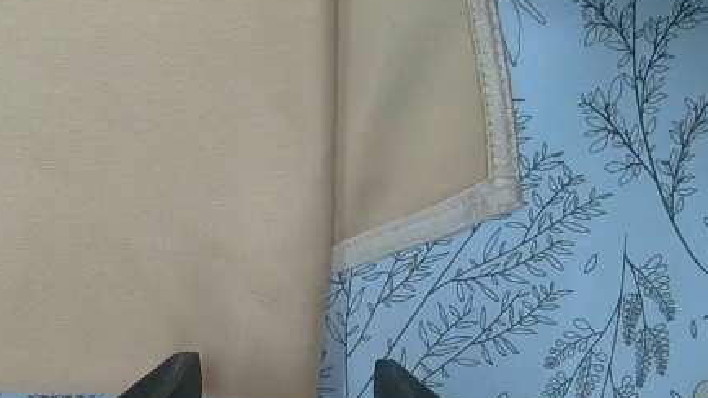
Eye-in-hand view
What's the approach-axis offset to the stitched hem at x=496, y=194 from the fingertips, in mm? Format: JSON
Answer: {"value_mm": 50}
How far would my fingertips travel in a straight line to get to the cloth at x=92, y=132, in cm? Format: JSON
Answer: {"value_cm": 7.9}
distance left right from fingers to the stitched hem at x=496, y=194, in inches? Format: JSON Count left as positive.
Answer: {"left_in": -2.2}
